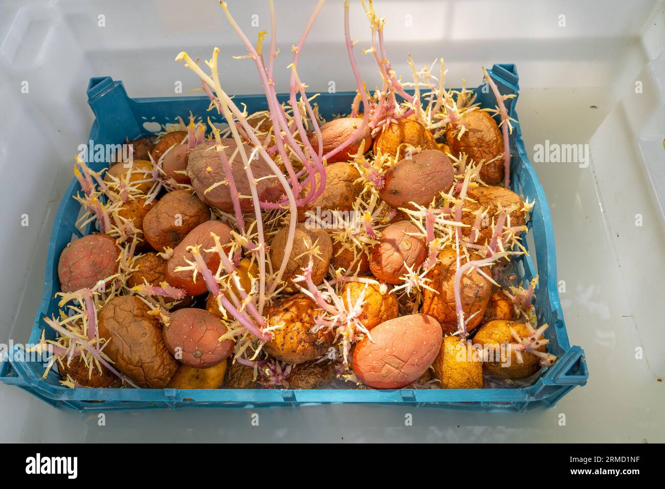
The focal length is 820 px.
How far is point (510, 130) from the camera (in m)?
0.834
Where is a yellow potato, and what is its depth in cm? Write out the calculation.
Location: (198, 377)
Edge pixels: (169, 380), (225, 373)
Apparent span = sqrt((225 - 169)^2 + (380 - 373)^2) = 56 px
Physical span ≈ 5.3 cm
Distance from the camera = focal length * physical span / apparent span = 820 * 5.3 / 56 = 77.6 cm
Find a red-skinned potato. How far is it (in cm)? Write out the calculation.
Location: (215, 174)
Edge pixels: (187, 163), (281, 194)
Apparent span = sqrt((281 - 187)^2 + (194 - 163)^2) = 99 px
Physical span ≈ 9.2 cm
Distance from the camera = focal length * physical span / apparent span = 820 * 9.2 / 99 = 76.2 cm
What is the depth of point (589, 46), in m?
0.945
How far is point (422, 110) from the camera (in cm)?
85.7
